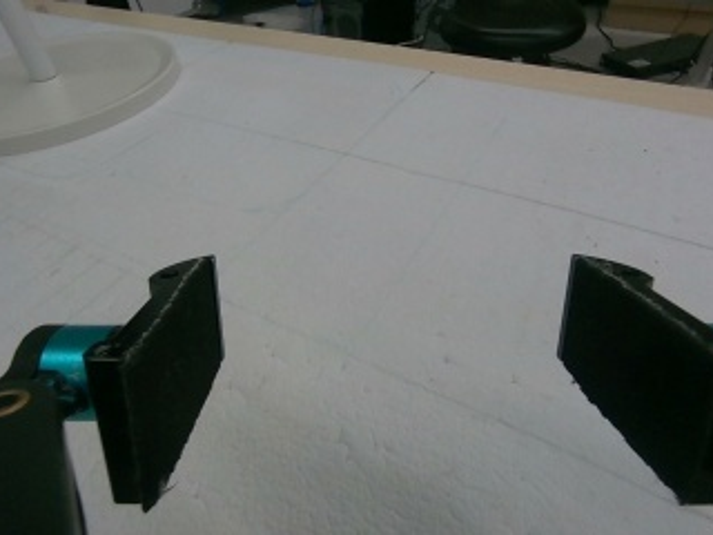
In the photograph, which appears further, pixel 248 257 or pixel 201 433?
pixel 248 257

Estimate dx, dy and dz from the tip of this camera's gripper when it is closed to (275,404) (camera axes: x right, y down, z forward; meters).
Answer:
(-0.033, 0.041, 0.054)

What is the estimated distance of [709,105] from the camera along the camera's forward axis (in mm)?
306

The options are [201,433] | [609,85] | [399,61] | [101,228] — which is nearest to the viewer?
[201,433]

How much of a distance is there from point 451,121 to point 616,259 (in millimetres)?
142

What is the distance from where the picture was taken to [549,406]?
0.161 metres

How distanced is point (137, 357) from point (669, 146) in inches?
11.88

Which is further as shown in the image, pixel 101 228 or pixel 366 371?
pixel 101 228

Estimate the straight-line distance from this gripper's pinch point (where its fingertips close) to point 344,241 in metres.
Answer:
0.116

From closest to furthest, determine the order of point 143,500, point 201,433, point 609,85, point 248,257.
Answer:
point 143,500
point 201,433
point 248,257
point 609,85

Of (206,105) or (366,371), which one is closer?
(366,371)

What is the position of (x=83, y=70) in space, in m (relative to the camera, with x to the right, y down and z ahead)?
(-0.221, -0.159, 0.381)

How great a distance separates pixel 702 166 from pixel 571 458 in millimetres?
194

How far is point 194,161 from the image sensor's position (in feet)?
0.949

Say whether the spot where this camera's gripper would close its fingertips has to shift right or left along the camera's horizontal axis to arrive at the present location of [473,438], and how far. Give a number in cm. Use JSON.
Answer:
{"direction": "right", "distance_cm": 3.2}

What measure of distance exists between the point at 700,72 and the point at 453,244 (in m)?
1.590

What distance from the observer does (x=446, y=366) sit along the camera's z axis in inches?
6.87

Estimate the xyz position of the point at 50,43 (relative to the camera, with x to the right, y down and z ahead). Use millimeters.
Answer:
(-286, -209, 439)

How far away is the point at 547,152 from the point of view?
0.902 ft

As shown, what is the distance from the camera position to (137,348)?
6.8 cm

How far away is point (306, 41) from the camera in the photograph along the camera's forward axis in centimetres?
43.8

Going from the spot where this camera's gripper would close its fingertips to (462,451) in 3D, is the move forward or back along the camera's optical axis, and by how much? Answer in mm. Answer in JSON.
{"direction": "forward", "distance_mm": 38}

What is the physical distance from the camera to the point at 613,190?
9.69 inches

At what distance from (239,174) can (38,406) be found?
22.9 centimetres

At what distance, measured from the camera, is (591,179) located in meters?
0.254

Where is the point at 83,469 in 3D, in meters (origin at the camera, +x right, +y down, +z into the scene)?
(-0.089, 0.066, 0.154)

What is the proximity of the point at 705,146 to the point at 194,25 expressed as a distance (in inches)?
18.27
